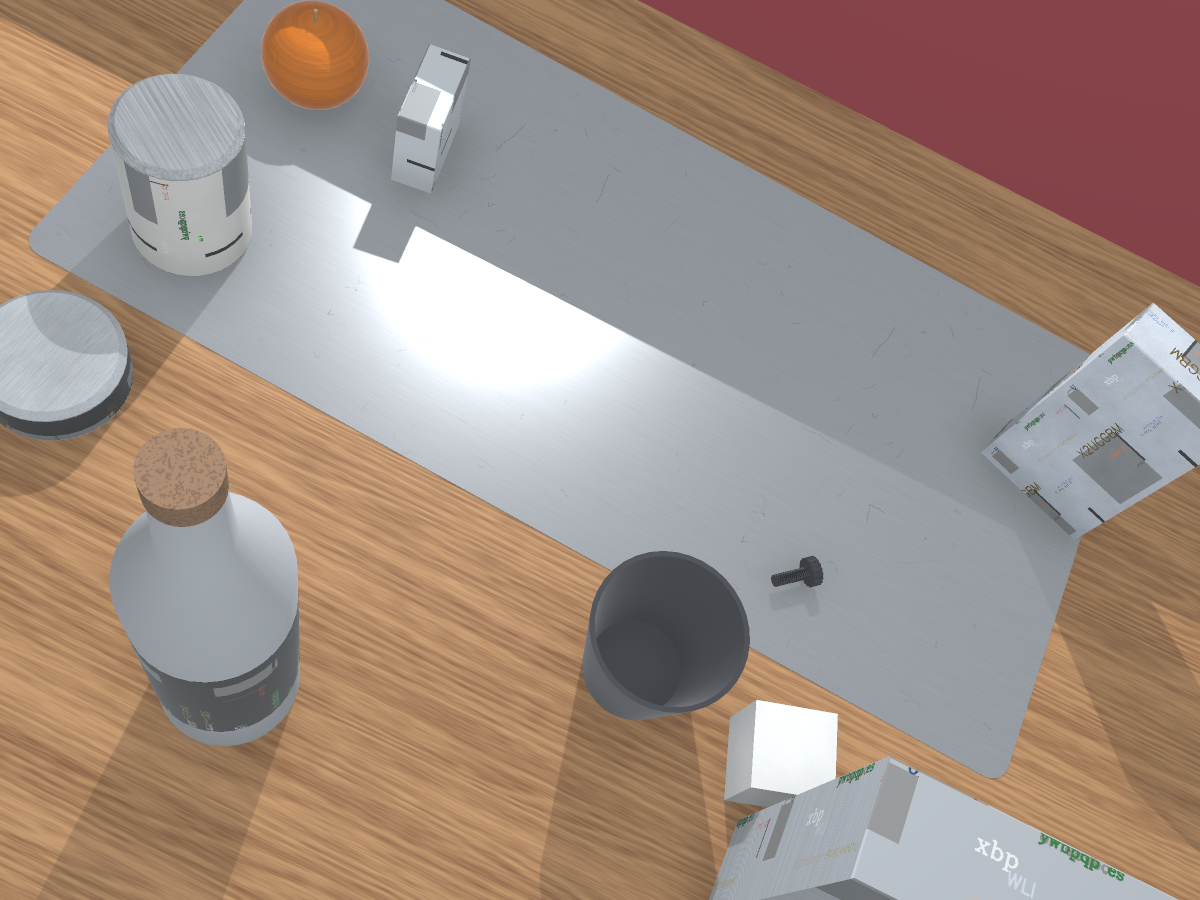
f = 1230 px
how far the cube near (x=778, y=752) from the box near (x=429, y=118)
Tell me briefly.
Straight line: 44.3 centimeters.
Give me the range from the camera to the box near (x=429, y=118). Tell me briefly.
Approximately 78.3 centimeters.
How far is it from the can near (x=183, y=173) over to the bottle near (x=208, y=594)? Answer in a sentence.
That's roughly 30.3 centimeters.
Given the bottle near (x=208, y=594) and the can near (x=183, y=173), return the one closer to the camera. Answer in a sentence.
The bottle is nearer the lens.
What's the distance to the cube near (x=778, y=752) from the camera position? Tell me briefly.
68.5 centimeters from the camera.
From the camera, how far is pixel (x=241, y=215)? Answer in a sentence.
The depth is 75.2 centimeters.
